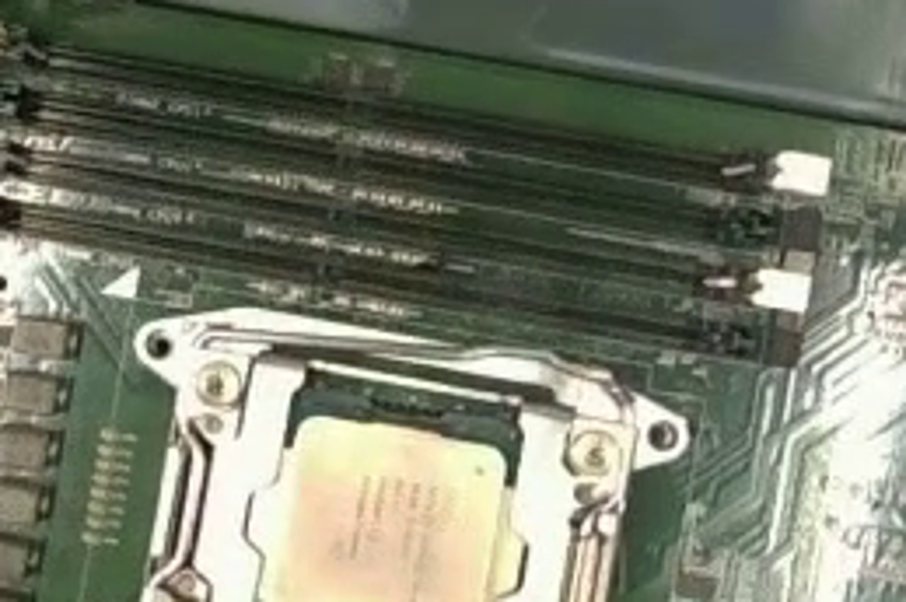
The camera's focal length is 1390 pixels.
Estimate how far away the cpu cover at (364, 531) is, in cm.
25.1
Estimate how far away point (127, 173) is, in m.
0.258
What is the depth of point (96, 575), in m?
0.259
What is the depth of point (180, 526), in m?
0.255
